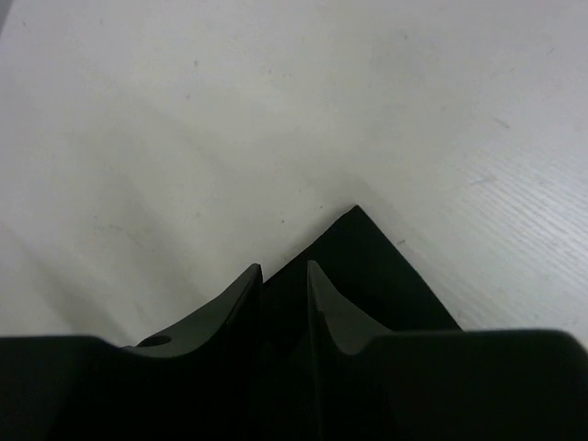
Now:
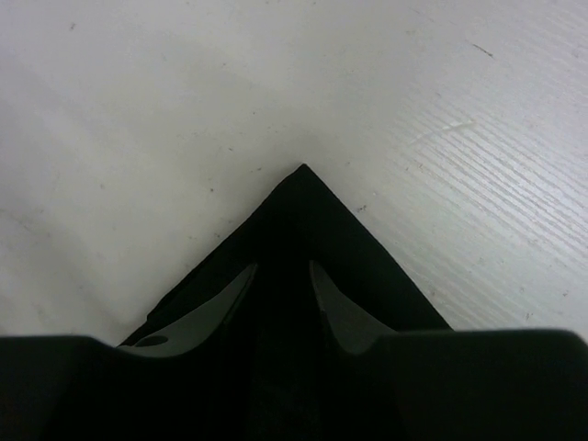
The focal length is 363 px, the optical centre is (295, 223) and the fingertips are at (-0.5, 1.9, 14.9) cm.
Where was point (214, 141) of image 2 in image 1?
[287, 184]
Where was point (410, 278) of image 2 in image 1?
[439, 301]
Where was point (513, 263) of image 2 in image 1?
[528, 293]
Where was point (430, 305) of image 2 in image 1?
[452, 319]
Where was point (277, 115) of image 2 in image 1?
[337, 167]
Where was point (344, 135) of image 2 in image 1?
[389, 184]
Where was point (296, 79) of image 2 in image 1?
[353, 140]
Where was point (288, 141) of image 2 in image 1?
[345, 187]
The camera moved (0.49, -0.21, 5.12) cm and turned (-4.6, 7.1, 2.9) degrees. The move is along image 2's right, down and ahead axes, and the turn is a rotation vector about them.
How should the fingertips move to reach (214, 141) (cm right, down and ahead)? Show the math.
Match in image 1: (287, 184)
Lens distortion: small
With the camera's turn undone = (287, 184) rotated by (4.6, -7.1, -2.9) degrees = (238, 155)
Disparity in x = 238 - 214 = 24 px
Pixels from centre = 238 - 295 = -57 px
Depth = (focal length * move right - pixels from centre * move ahead) / disparity = (363 * 0.49 - (-57) * 5.12) / 24 = (177.87 - (-291.84)) / 24 = 469.71 / 24 = 19.6 cm
Right of the camera = (x - centre x) * depth / focal length = (214 - 295) * 19.6 / 363 = -4.4 cm
Down from the camera = (y - centre y) * depth / focal length = (141 - 223) * 19.6 / 363 = -4.4 cm
From the fingertips = (right, down, depth) - fingertips = (-4.4, -4.4, 19.6) - (-0.5, 1.9, 14.9) = (-3.9, -6.3, 4.7) cm
Would closing now pinch that exact spot? no
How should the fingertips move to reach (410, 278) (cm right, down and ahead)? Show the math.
Match in image 1: (439, 301)
Lens distortion: small, but the point shifts too little to triangulate reliably
Depth by eye ~ 17.5 cm
Right of the camera = (x - centre x) * depth / focal length = (410 - 295) * 17.5 / 363 = 5.5 cm
Down from the camera = (y - centre y) * depth / focal length = (278 - 223) * 17.5 / 363 = 2.7 cm
From the fingertips = (right, down, depth) - fingertips = (5.5, 2.7, 17.5) - (-0.5, 1.9, 14.9) = (6.0, 0.8, 2.6) cm
Would closing now pinch that exact spot? no
